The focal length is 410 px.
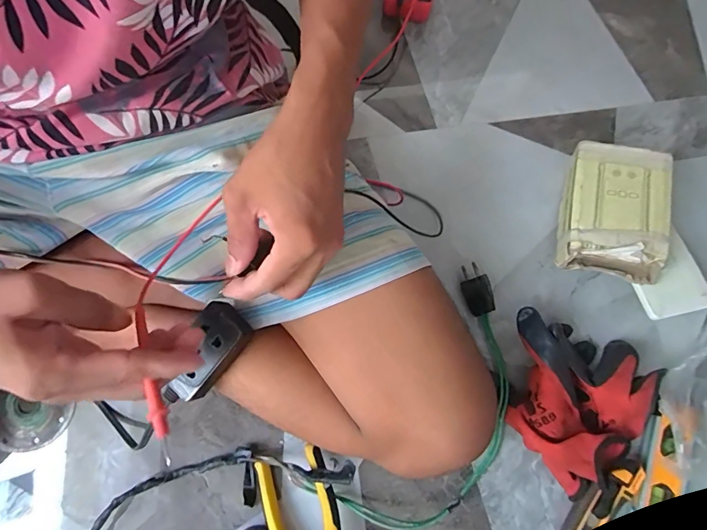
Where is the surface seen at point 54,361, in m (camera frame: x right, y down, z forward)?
(-0.160, 0.052, 0.220)

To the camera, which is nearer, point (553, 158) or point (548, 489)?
point (548, 489)

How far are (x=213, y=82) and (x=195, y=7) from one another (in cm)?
7.0

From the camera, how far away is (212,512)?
411 millimetres

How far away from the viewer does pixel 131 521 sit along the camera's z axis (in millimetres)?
408

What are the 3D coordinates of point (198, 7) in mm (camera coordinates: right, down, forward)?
(-100, -166, 264)

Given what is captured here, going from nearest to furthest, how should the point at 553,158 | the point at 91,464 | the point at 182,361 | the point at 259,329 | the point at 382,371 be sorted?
the point at 182,361 → the point at 382,371 → the point at 259,329 → the point at 91,464 → the point at 553,158

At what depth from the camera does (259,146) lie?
25.3 cm

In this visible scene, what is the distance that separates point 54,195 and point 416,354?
311 mm

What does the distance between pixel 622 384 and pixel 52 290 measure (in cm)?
47.3

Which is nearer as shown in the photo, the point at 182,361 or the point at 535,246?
the point at 182,361

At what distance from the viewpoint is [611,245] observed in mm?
407

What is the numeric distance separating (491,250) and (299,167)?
288 millimetres

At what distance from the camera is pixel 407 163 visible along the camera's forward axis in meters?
0.49

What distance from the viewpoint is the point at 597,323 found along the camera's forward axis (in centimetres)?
45.5

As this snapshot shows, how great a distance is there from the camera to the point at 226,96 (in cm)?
33.4

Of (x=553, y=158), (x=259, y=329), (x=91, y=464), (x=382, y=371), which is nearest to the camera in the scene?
(x=382, y=371)

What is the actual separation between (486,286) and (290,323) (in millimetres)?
220

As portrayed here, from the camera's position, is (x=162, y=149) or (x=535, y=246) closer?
(x=162, y=149)

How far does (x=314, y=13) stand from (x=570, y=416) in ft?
1.38

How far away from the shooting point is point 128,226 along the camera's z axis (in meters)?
0.34

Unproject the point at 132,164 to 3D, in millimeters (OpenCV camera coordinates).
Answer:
(-172, -79, 320)

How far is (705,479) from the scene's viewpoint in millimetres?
406
